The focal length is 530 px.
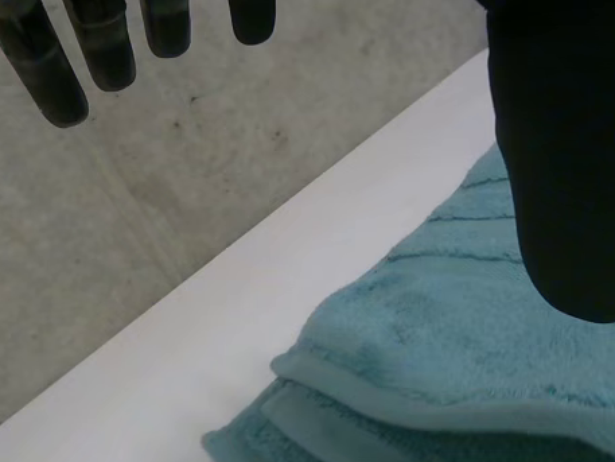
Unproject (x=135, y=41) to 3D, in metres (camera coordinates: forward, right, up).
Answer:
(0.575, -0.191, 0.210)

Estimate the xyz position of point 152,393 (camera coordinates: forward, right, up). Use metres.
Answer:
(0.383, -0.115, -0.121)

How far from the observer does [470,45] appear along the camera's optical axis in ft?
2.94

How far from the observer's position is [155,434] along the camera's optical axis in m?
0.33

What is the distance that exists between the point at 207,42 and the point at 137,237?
0.816 feet

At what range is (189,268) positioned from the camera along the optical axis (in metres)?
0.60

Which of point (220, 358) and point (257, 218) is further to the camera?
point (257, 218)

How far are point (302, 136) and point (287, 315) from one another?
362 millimetres

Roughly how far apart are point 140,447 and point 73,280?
26.4cm

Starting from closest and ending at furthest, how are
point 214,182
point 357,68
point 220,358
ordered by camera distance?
point 220,358 → point 214,182 → point 357,68

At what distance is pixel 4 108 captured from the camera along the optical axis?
500mm

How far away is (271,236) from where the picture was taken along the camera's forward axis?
582 millimetres

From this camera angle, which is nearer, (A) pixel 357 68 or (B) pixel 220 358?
(B) pixel 220 358

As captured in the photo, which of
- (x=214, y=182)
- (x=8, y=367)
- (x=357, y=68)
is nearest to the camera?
(x=8, y=367)

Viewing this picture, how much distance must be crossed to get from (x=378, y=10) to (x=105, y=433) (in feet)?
2.21

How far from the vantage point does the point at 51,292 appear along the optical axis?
52.0 centimetres

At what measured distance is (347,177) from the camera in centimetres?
64.1

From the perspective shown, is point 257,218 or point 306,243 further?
point 257,218

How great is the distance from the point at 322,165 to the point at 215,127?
0.524 feet

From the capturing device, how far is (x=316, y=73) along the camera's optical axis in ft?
2.35

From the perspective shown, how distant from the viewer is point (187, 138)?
60.9 centimetres

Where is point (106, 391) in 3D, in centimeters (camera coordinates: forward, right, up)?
(43.1, -16.9, -13.5)

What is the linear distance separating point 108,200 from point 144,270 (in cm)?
8.6
